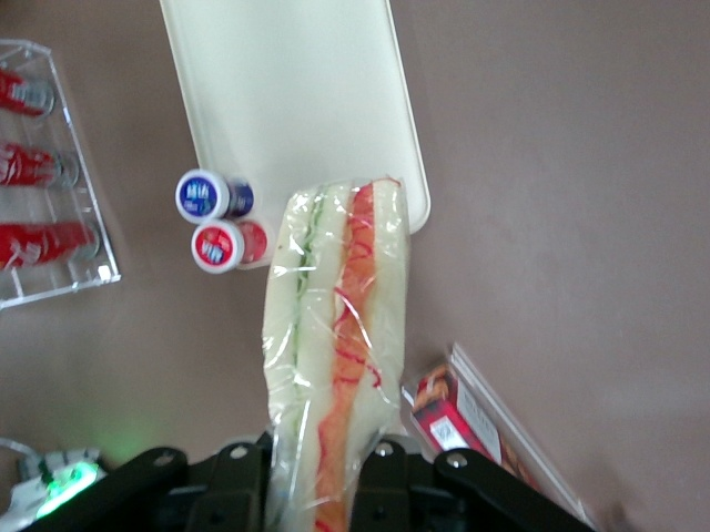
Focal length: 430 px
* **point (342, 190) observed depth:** 6in.
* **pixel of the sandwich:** (334, 345)
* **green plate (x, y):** Not in view.
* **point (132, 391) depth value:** 24in.
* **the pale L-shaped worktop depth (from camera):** No pale L-shaped worktop in view.
